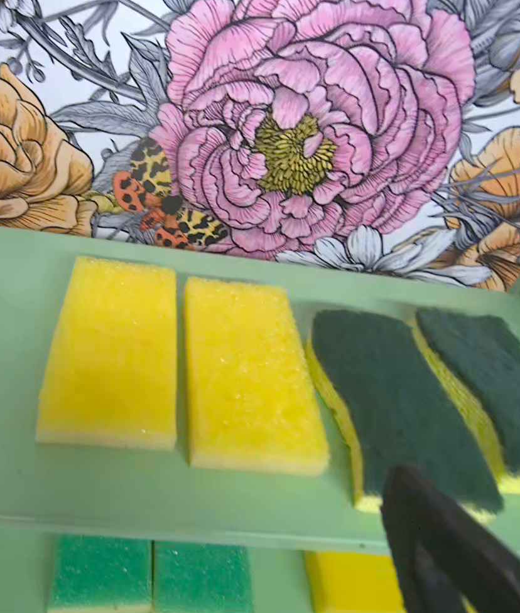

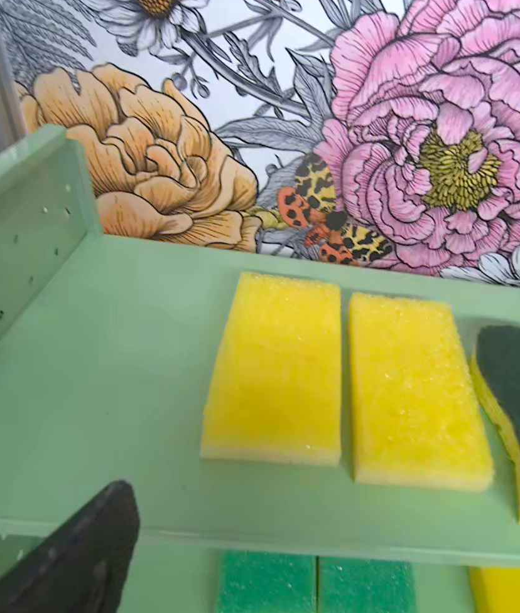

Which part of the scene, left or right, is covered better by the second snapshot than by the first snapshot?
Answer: left
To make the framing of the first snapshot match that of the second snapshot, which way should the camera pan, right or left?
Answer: left
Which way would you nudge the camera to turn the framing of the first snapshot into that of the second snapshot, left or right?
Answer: left
